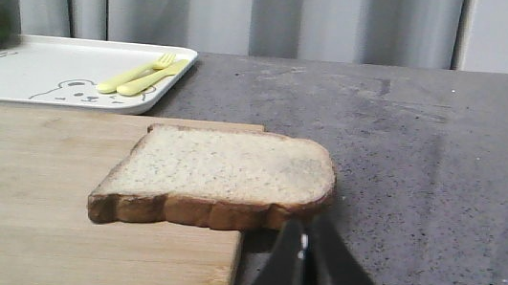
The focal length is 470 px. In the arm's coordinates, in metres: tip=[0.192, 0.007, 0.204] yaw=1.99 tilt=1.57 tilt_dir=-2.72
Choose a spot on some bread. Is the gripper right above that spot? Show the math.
Bread: pixel (222, 177)
Where the gripper would land: below the image
Offset right in the image ≈ -0.052 m
Offset up in the image ≈ 0.164 m
Image right, in the arm's axes = (cos(yaw), sin(yaw)) = (cos(1.99), sin(1.99)) = (-0.407, 0.913)
Image up, in the arm's axes = (-sin(yaw), cos(yaw)) = (-0.913, -0.407)
Move = offset right × image right + offset up × image up = -0.052 × (-0.407, 0.913) + 0.164 × (-0.913, -0.407) = (-0.129, -0.114) m
New position = tip + move = (0.192, 0.007) + (-0.129, -0.114) = (0.063, -0.107) m
Length of the move = √((-0.129)² + (-0.114)²) = 0.172 m
Lined up (within 0.02 m)? 0.172 ≥ 0.02, so no
